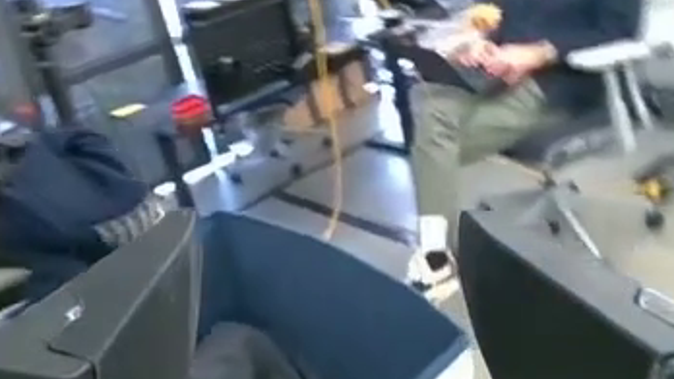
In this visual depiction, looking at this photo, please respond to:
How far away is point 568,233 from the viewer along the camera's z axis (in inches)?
103.97

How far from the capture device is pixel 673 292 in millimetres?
2269

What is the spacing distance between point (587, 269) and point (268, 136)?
395.1 centimetres

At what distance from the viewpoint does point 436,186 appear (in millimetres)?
2303

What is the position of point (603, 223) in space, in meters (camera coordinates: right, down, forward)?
(1.105, 0.133, 2.746)

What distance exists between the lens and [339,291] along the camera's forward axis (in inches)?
23.80

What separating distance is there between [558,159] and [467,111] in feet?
1.429

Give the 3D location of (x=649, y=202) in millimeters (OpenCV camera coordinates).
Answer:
(1336, 46, 2829)

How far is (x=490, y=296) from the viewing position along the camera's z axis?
0.096 m

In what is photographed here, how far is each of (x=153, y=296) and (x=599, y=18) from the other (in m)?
2.429

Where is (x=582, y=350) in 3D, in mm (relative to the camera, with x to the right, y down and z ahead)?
(27, 18, 75)

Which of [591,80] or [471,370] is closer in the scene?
[471,370]

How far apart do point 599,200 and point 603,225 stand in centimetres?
21.5

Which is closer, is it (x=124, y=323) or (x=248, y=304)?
(x=124, y=323)

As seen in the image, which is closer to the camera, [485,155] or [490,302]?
[490,302]

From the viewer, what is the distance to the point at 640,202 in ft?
9.322

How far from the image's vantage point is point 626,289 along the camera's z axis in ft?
0.261

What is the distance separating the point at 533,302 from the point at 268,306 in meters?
0.669

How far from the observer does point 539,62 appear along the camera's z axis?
2.241 m

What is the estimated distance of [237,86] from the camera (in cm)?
260.3

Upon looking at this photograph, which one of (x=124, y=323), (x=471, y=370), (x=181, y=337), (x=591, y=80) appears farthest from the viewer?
(x=591, y=80)

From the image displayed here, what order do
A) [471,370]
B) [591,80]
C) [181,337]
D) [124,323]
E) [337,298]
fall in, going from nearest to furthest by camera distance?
1. [124,323]
2. [181,337]
3. [471,370]
4. [337,298]
5. [591,80]

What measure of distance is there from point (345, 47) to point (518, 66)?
1.076m
